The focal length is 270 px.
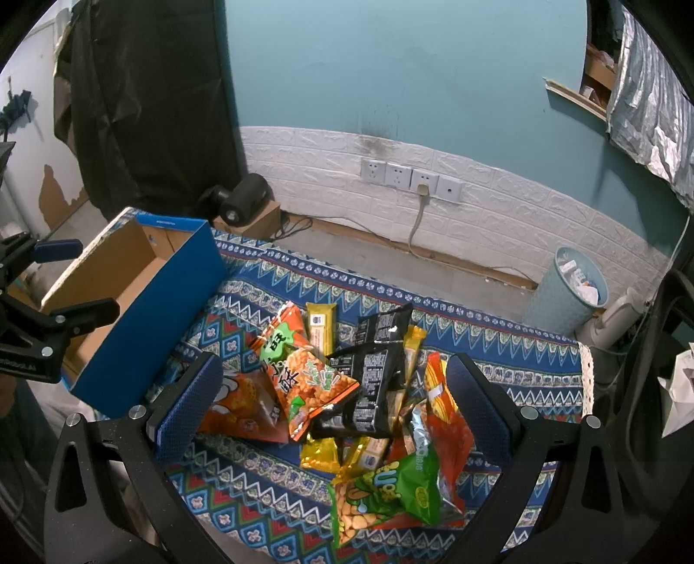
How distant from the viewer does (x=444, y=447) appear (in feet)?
0.75

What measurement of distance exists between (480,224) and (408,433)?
2.512 ft

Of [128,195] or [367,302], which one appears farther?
[128,195]

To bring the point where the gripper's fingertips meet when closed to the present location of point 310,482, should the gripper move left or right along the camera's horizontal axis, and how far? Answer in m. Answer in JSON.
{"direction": "left", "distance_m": 0.029}

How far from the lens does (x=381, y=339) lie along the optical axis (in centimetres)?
30.0

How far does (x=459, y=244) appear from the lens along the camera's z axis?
2.887ft

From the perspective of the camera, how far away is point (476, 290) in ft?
2.85

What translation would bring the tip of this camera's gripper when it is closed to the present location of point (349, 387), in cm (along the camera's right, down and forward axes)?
(1.2, 5.8, 9.6)

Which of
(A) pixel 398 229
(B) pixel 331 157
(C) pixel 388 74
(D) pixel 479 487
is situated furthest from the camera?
(A) pixel 398 229

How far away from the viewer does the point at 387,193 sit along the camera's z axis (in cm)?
86.4

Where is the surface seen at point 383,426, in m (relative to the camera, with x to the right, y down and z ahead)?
(0.043, 0.131, 0.213)

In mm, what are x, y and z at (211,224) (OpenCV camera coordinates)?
(-488, -225, 962)

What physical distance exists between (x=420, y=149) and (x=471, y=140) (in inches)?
6.31

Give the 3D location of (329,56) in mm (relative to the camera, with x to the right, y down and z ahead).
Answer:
(-17, -656, 580)

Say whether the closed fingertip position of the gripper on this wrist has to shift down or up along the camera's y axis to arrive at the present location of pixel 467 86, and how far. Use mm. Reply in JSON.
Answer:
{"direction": "up", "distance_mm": 549}

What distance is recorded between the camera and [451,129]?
618mm

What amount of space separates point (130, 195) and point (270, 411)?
78.3cm

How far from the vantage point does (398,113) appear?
2.128ft

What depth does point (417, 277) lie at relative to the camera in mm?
910

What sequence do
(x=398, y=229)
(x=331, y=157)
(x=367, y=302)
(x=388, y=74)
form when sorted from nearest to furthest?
(x=367, y=302) → (x=388, y=74) → (x=331, y=157) → (x=398, y=229)

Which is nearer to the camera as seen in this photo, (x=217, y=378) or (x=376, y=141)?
(x=217, y=378)

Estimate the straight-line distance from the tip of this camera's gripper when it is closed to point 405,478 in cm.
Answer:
14.4

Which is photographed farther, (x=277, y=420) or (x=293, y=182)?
(x=293, y=182)

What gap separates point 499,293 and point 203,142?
3.887 feet

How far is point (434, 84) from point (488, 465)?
32.32 inches

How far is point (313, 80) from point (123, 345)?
834mm

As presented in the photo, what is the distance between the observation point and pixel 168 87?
52.3 centimetres
